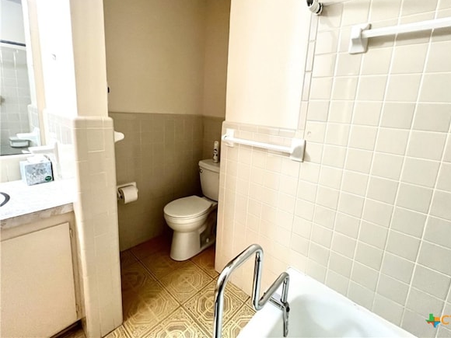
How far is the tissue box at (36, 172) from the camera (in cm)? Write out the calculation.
Edges: (20, 172), (53, 172)
Actual span ≈ 18.7 cm
Span in the image = 53 − 20 = 33 px
Focal length ≈ 210 px
Distance from the camera = focal length × actual span / span in the image = 210 × 18.7 / 33 = 119.0 cm
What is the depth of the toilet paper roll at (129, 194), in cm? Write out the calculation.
Edges: (127, 184), (127, 203)
Actual span ≈ 14.1 cm
Span in the image = 203 − 184 = 19 px
Distance from the camera = focal length × actual span / span in the image = 210 × 14.1 / 19 = 155.8 cm
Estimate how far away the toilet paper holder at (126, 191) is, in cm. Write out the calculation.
Edges: (116, 191), (138, 191)
Actual span ≈ 16.4 cm
Span in the image = 138 − 116 = 22 px
Distance from the camera = focal length × actual span / span in the image = 210 × 16.4 / 22 = 156.5 cm
